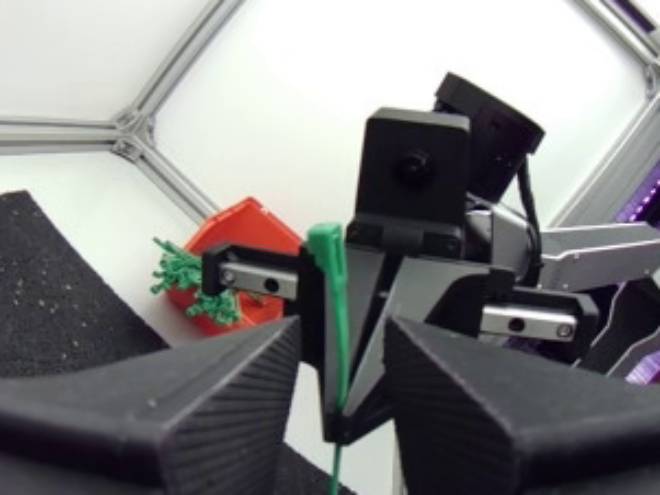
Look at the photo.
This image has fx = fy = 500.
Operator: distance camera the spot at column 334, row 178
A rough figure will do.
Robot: Its depth is about 0.85 m.
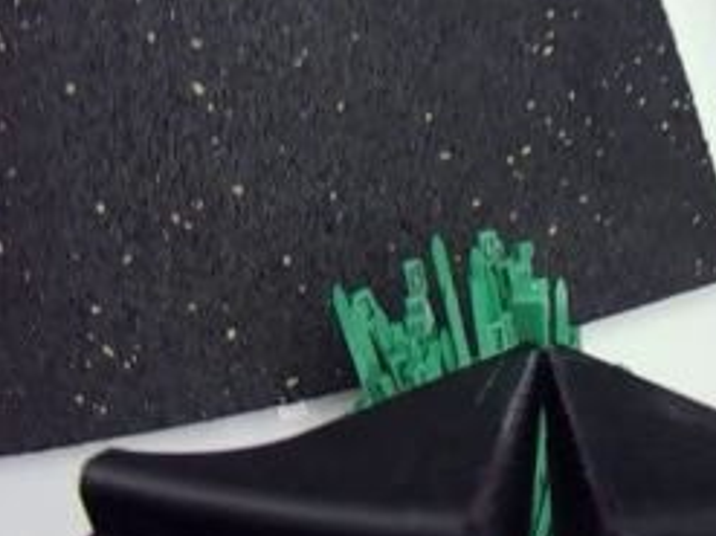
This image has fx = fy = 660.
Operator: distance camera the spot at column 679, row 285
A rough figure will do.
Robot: Its depth is about 0.38 m.
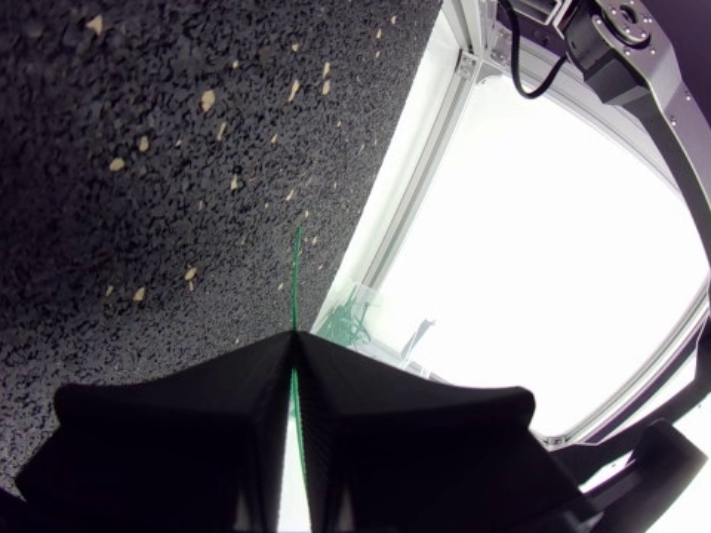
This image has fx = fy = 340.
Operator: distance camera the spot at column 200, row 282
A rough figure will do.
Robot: Its depth is about 0.11 m.
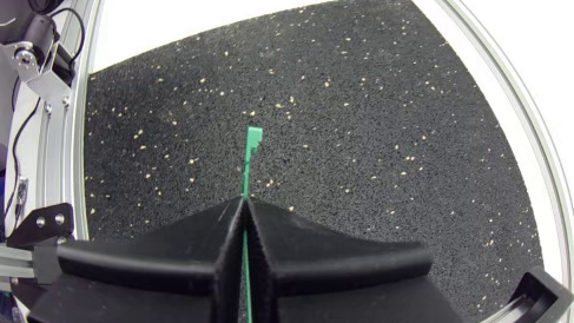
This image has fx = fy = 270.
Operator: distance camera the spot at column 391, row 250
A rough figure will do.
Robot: Its depth is about 0.04 m.
